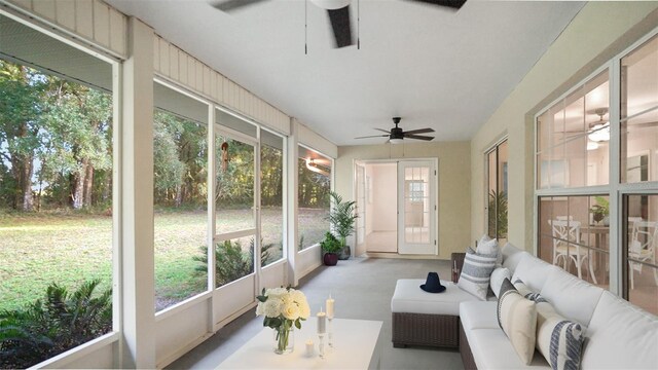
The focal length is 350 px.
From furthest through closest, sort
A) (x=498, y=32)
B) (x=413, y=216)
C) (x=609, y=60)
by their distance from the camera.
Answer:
(x=413, y=216) > (x=498, y=32) > (x=609, y=60)

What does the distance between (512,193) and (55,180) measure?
4.31m

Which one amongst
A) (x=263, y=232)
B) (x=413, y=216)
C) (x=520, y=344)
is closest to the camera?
(x=520, y=344)

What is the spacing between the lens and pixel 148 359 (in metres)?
2.51

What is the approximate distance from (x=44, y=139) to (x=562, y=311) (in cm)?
307

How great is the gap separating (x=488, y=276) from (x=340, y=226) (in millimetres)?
4520

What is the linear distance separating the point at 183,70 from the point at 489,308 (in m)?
3.15

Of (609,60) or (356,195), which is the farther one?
(356,195)

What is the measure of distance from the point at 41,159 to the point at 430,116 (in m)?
4.73

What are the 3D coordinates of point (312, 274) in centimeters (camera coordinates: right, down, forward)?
(-30, 159, 618)

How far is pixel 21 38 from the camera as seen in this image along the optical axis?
1.93 m

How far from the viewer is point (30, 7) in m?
1.86

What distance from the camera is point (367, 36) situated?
2.67 meters

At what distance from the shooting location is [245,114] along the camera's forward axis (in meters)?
4.11

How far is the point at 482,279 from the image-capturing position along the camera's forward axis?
3102 mm

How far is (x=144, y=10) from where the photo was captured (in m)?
2.34

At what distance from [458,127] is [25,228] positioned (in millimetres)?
5970

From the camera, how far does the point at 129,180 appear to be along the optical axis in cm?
244

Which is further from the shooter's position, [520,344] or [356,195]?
[356,195]

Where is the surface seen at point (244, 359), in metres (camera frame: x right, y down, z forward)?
(-0.48, 0.98, 1.98)

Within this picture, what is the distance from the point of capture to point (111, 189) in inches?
96.5

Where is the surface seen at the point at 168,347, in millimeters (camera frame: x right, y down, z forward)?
(-1331, 1348, 2896)

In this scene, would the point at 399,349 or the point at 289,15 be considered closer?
the point at 289,15
